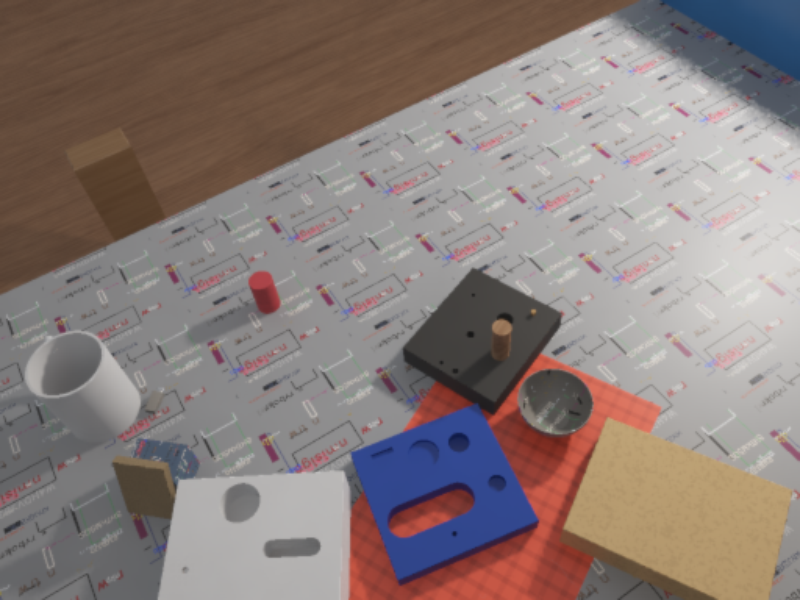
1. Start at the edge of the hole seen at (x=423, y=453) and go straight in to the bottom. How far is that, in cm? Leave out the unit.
0.5
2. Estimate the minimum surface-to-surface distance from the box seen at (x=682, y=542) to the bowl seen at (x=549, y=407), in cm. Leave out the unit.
1.6
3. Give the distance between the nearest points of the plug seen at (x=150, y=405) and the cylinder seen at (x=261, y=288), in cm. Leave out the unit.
15.1
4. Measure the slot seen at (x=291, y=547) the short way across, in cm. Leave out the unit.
1.7
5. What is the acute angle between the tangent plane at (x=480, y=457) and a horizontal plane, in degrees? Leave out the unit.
0
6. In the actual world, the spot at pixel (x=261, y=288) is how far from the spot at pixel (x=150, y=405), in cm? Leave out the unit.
18.9
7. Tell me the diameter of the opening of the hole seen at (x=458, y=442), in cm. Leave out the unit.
2.3
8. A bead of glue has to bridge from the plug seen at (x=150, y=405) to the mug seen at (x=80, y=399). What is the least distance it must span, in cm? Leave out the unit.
1.0
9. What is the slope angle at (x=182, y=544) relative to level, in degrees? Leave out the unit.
0
